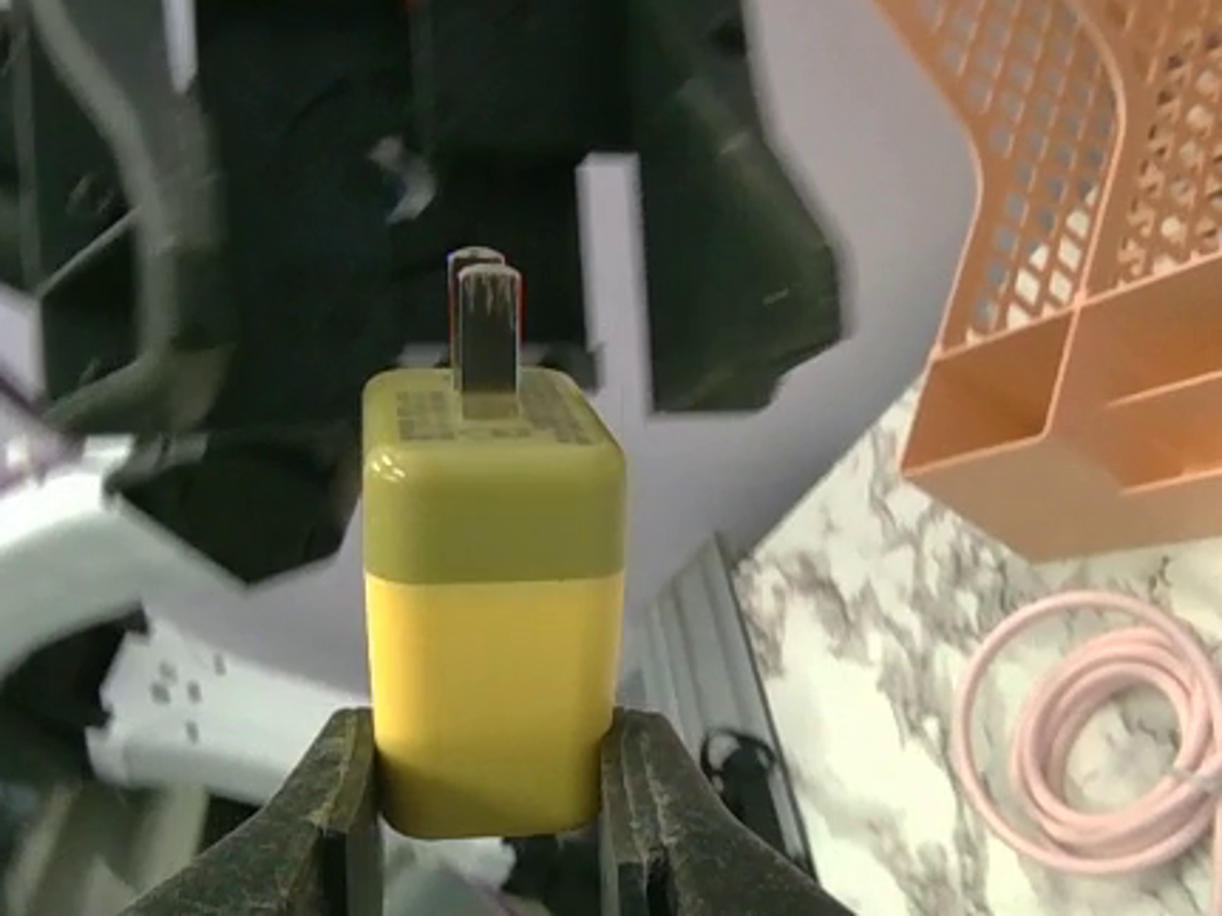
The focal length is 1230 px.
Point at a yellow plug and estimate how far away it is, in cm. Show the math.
Position in the image: (497, 611)
Opposite edges: (493, 265), (493, 835)
Size in the image = 835 - 265 = 570 px
Real size ≈ 6.1 cm
Depth = focal length × real size / size in the image = 1230 × 6.1 / 570 = 13.2 cm
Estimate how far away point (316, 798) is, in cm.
11.0
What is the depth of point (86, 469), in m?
0.40
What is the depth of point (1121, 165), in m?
0.52
